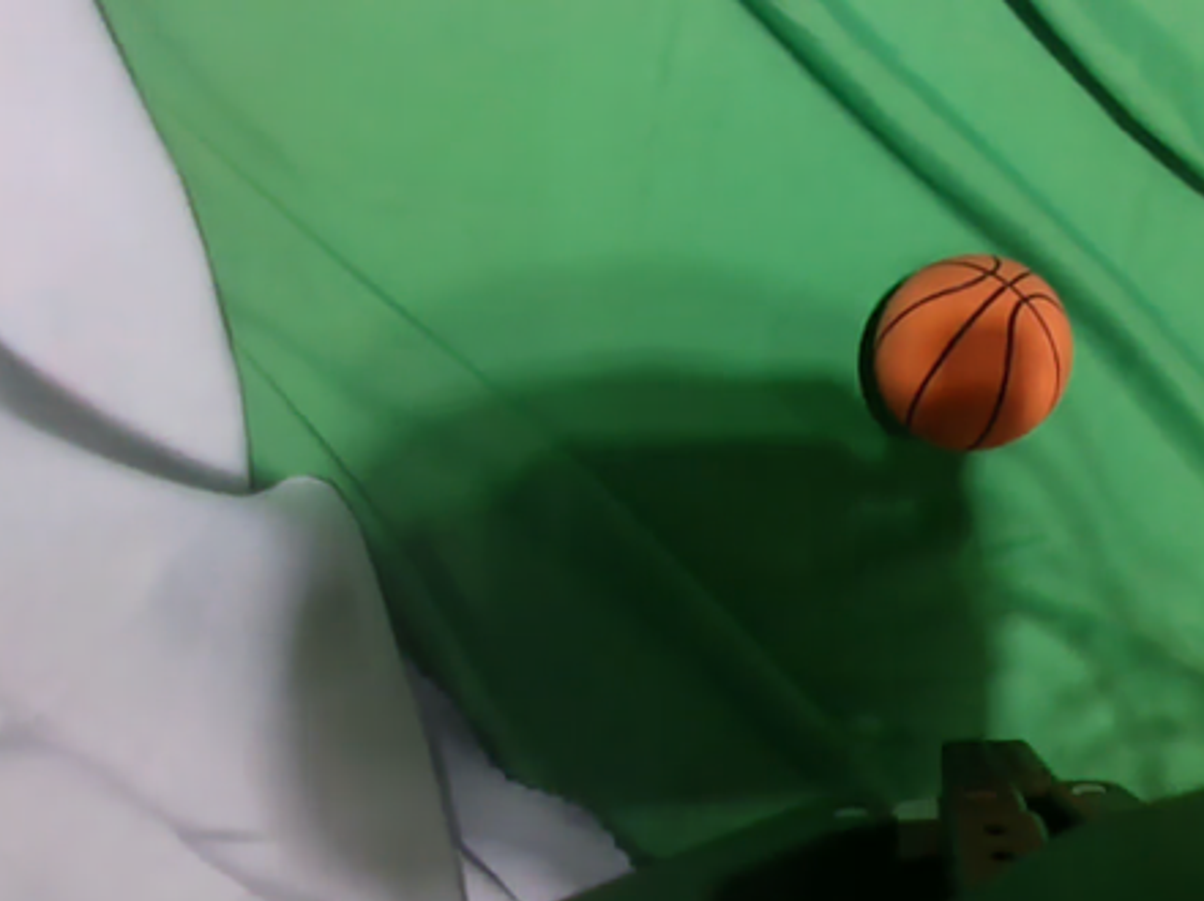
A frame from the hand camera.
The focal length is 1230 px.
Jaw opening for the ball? Looks like 6.1 cm.
